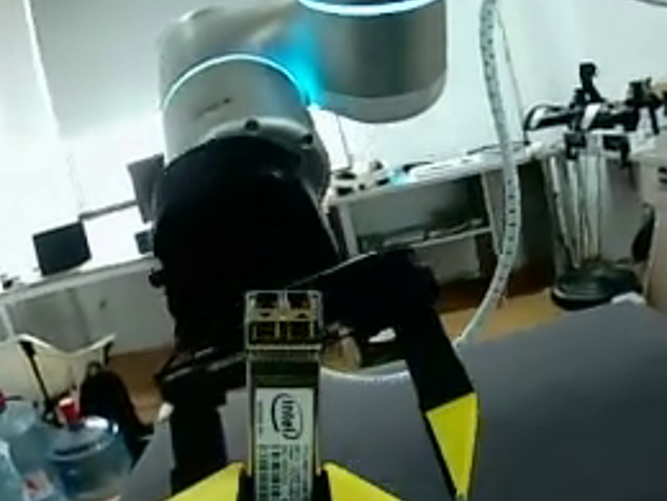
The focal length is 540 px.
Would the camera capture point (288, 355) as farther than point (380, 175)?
No

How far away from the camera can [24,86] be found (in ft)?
9.36

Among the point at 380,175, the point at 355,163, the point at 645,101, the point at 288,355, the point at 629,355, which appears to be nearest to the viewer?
the point at 288,355

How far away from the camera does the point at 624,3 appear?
262.6 cm

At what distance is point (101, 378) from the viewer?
77.92 inches

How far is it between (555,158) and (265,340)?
268.4 centimetres

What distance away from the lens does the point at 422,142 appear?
9.626ft

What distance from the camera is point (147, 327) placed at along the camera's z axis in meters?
3.18

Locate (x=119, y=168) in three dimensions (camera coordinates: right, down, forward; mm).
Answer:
(-1256, -494, 2989)

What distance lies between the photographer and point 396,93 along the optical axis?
342 mm

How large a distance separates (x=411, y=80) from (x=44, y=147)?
3.21 m

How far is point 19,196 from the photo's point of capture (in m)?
2.86

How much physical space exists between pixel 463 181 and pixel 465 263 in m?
0.49

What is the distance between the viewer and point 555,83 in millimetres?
2808

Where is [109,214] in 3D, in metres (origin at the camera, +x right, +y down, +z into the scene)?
(-1.334, -0.222, 3.024)

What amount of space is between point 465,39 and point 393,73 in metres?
2.83

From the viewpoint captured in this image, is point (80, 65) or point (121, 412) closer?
point (121, 412)

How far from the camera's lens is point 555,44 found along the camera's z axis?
2.77 metres

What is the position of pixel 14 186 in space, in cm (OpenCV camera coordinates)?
(-190.7, -40.2, 282.5)

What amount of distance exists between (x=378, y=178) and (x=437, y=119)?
22.73 inches

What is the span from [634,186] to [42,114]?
3.22m

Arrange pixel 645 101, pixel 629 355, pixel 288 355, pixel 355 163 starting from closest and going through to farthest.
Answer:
1. pixel 288 355
2. pixel 629 355
3. pixel 645 101
4. pixel 355 163

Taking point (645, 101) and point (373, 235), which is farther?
point (373, 235)
